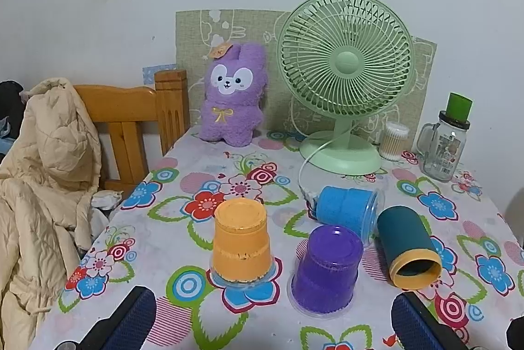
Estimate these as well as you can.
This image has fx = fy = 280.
**Picture a shutter sliding down over the image from the top. Which gets covered first: the orange cup seen at [241, 251] or the green desk fan? Return JSON.**
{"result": "the green desk fan"}

**To swap the places of the green desk fan and the orange cup seen at [241, 251], which way in the image must the orange cup seen at [241, 251] move, right or left? Return JSON.**
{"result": "right"}

**In a coordinate system for this image where y increases upward, would the purple cup seen at [323, 282] get a higher y value than the blue cup seen at [349, 207]? Return JSON.**
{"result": "no"}

**In a horizontally flipped, selfie-style version of this photo, is the green desk fan on the right or left? Return JSON.**
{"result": "left"}

